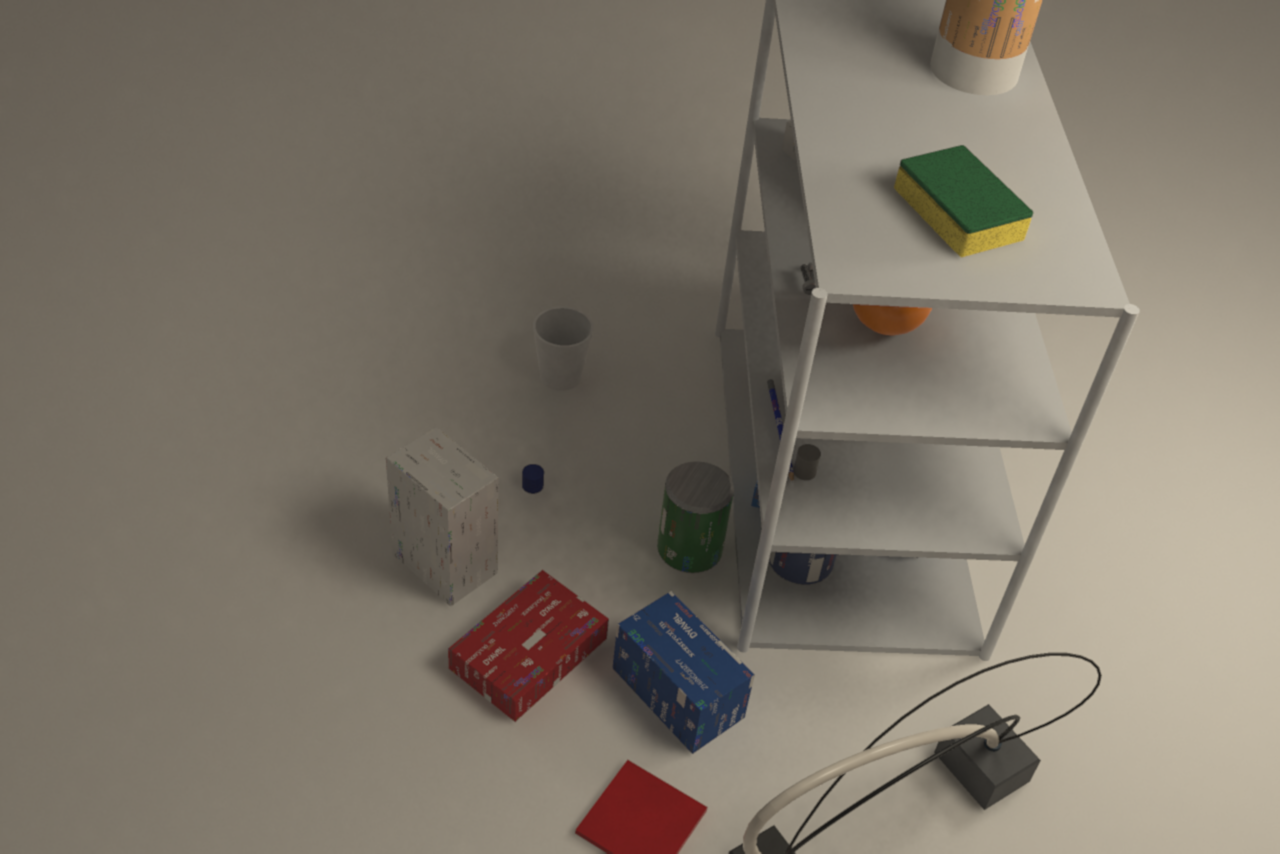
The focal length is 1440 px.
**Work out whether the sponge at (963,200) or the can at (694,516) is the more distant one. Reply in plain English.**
As for the sponge at (963,200) and the can at (694,516), the farther away is the can.

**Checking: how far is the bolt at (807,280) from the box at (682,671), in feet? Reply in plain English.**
Taking depth into account, the bolt at (807,280) and the box at (682,671) are 1.3 ft apart.

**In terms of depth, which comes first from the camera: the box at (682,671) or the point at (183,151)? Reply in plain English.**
Weighing the box at (682,671) against the point at (183,151) for camera distance, the nearer is the box at (682,671).

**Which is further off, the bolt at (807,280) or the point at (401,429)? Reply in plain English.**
Between the bolt at (807,280) and the point at (401,429), the more distant from the lens is the point at (401,429).

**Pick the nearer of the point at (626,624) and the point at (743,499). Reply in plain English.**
In this photo, of the point at (626,624) and the point at (743,499), the one closer to the camera is the point at (626,624).

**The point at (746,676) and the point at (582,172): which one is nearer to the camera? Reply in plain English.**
Of the point at (746,676) and the point at (582,172), the shallower in depth is the point at (746,676).

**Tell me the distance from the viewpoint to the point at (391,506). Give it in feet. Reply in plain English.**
The point at (391,506) lies at roughly 5.0 ft from the camera.

